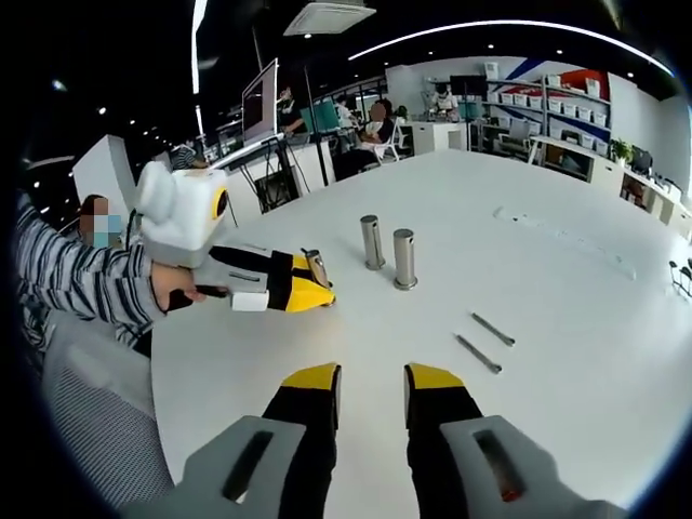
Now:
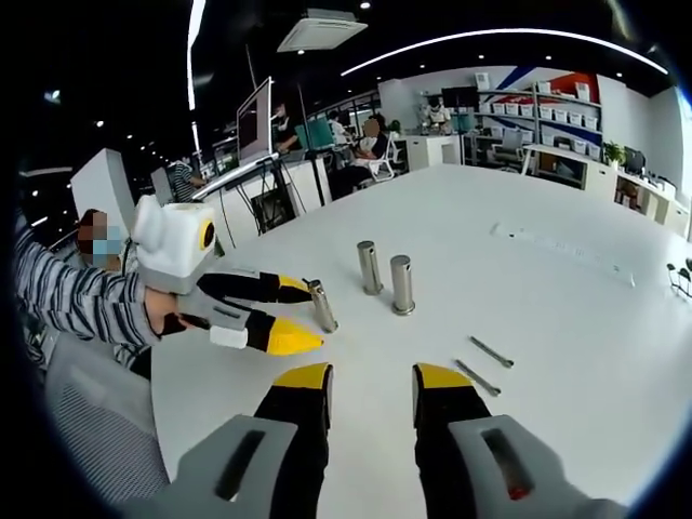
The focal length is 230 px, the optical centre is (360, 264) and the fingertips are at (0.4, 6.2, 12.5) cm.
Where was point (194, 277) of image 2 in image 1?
[204, 249]
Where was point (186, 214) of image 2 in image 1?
[198, 181]
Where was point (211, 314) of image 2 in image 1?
[230, 280]
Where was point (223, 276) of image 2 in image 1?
[231, 249]
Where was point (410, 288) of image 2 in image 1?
[412, 262]
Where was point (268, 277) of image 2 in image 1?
[280, 255]
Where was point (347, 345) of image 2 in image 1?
[348, 320]
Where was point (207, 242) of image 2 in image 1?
[220, 211]
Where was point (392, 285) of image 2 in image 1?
[394, 260]
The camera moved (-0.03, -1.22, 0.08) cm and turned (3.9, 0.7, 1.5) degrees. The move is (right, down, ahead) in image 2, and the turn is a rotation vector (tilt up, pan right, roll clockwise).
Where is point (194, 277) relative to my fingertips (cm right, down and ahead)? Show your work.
Match in image 1: (204, 249)
Lens distortion: too large to triangulate
Estimated depth ≈ 15.6 cm
Right of the camera ≈ -14.0 cm
Down from the camera ≈ 1.1 cm
From the fingertips = (right, down, depth) − fingertips = (-14.0, 1.1, 15.6) − (0.4, 6.2, 12.5) = (-14.4, -5.1, 3.1) cm
Would the fingertips close on that exact spot? no
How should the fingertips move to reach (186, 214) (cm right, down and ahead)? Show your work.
Match in image 1: (198, 181)
Lens distortion: too large to triangulate
Estimated depth ≈ 13.4 cm
Right of the camera ≈ -13.2 cm
Down from the camera ≈ -3.8 cm
From the fingertips = (right, down, depth) − fingertips = (-13.2, -3.8, 13.4) − (0.4, 6.2, 12.5) = (-13.6, -10.0, 0.9) cm
Would the fingertips close on that exact spot? no
